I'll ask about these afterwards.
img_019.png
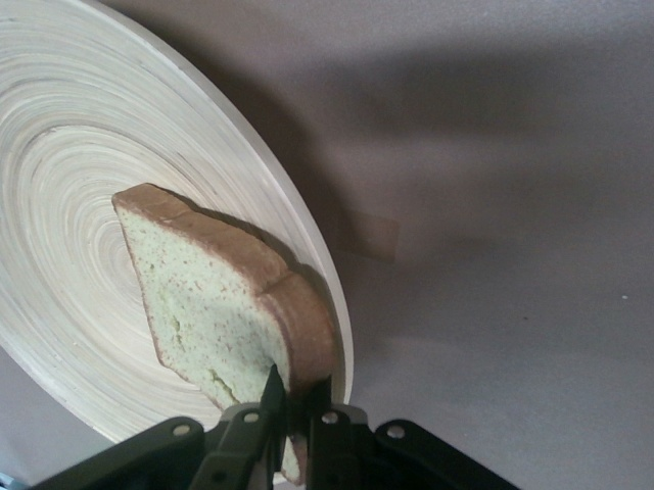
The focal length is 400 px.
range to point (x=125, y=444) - 10.3 centimeters
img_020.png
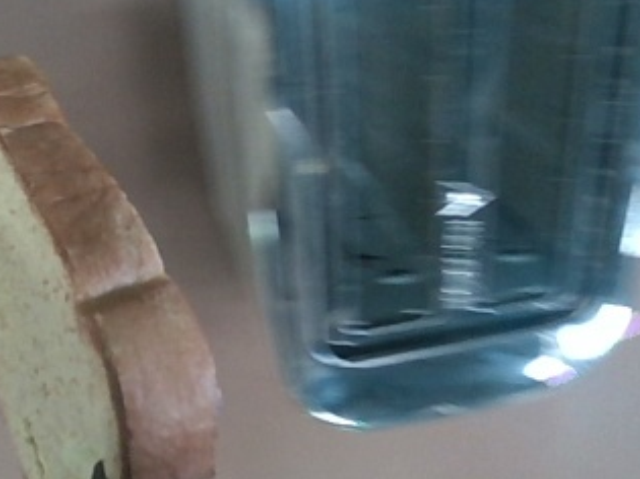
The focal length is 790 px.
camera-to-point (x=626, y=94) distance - 29.8 centimeters
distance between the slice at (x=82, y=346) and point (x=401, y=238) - 18.2 centimeters
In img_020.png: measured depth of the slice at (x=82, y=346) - 13.9 centimeters
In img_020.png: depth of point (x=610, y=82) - 29.7 centimeters
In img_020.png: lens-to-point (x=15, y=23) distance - 39.2 centimeters
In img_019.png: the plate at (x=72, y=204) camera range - 23.0 centimeters
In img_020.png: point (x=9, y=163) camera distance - 16.8 centimeters
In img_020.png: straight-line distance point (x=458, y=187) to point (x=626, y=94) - 6.8 centimeters
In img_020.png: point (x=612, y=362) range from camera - 61.9 centimeters
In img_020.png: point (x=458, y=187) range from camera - 29.5 centimeters
